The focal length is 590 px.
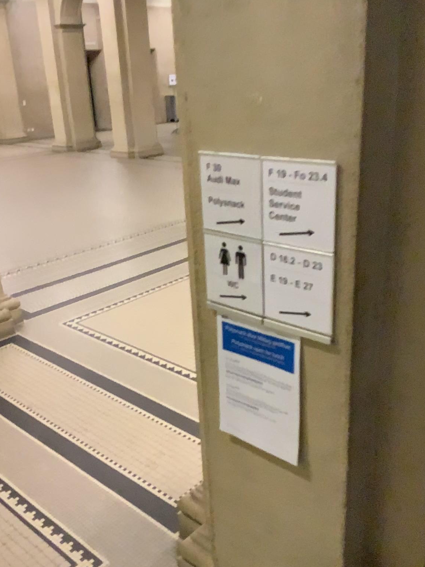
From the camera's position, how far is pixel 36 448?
341 cm

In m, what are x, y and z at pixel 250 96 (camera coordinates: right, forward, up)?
(0.09, 1.42, 0.45)

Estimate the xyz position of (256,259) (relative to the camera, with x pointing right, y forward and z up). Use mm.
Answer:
(116, 1554, 62)

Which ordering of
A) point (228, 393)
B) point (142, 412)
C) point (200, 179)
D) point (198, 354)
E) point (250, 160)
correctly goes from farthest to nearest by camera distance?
point (142, 412), point (198, 354), point (228, 393), point (200, 179), point (250, 160)

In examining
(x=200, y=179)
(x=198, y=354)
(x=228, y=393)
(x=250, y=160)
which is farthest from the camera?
(x=198, y=354)

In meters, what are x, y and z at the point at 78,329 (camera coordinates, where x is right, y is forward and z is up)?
(-1.12, 4.91, -0.38)

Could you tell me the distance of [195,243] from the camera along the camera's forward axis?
5.87 ft

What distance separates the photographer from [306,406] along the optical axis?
160 centimetres

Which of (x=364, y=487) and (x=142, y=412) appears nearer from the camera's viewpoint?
(x=364, y=487)

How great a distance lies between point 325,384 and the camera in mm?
1536

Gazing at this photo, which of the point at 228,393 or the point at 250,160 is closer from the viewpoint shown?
the point at 250,160

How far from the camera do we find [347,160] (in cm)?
130

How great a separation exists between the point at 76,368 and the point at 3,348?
765 mm

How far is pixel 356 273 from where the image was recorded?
4.56ft

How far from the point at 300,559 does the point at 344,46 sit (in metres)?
1.47

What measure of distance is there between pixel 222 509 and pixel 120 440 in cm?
155

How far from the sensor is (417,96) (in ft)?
4.26

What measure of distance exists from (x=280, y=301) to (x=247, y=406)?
38cm

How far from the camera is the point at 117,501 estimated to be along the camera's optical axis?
2.96 meters

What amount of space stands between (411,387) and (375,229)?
1.45 ft

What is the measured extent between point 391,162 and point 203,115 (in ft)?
1.65

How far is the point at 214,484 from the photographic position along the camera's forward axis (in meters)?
2.00
